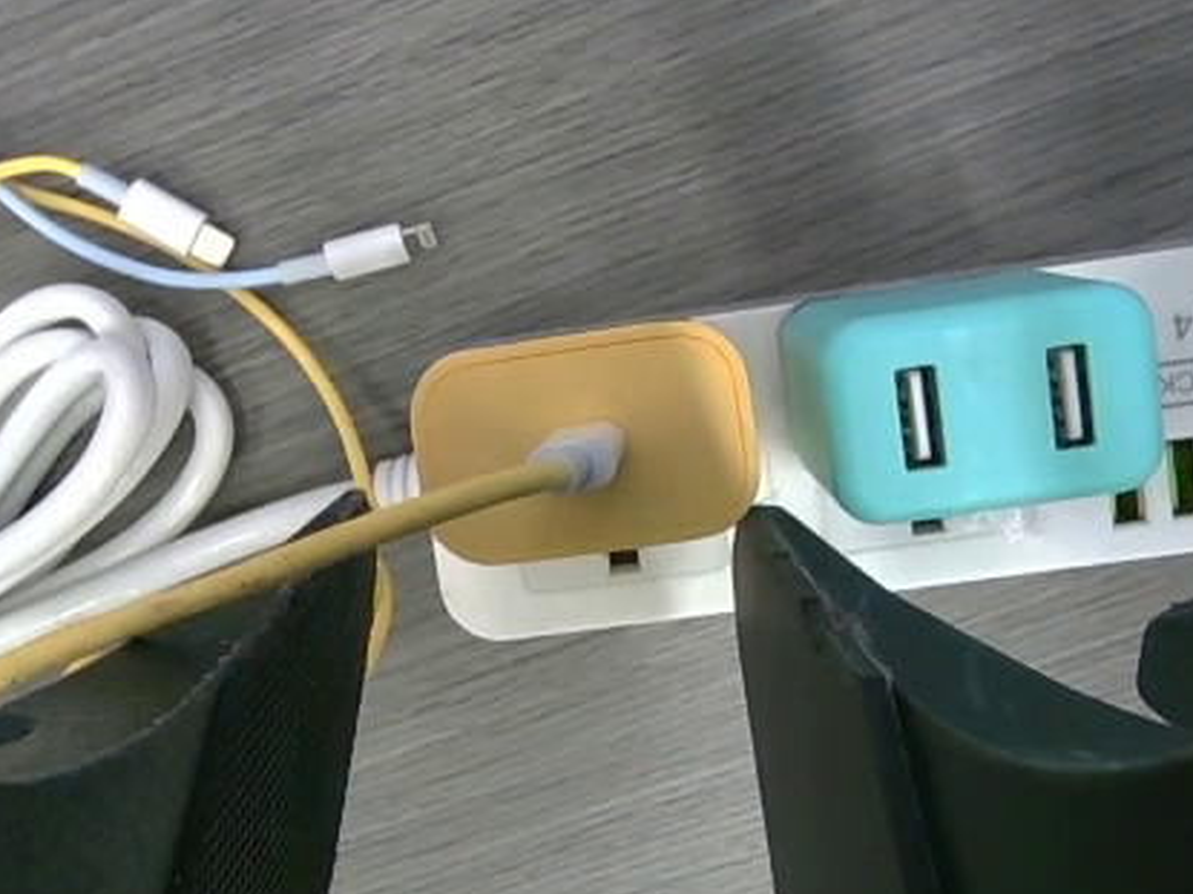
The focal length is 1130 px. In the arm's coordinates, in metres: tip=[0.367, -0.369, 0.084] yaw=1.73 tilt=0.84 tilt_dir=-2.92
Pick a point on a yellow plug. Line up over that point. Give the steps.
Yellow plug: at (665, 380)
Spot straight below the gripper: (563, 526)
Error right in the image ~ 0.013 m
Error up in the image ~ 0.020 m
Image right, in the arm's axes = (cos(yaw), sin(yaw)) = (cos(1.73), sin(1.73)) = (-0.159, 0.987)
Image up, in the arm's axes = (-sin(yaw), cos(yaw)) = (-0.987, -0.159)
Move = error right * image right + error up * image up = 0.013 * (-0.159, 0.987) + 0.020 * (-0.987, -0.159) = (-0.022, 0.010) m
New position = tip + move = (0.367, -0.369) + (-0.022, 0.010) = (0.345, -0.359) m
Length of the move = sqrt((-0.022)**2 + 0.010**2) = 0.024 m
Already lined up (within 0.02 m)? 0.024 >= 0.02, so no
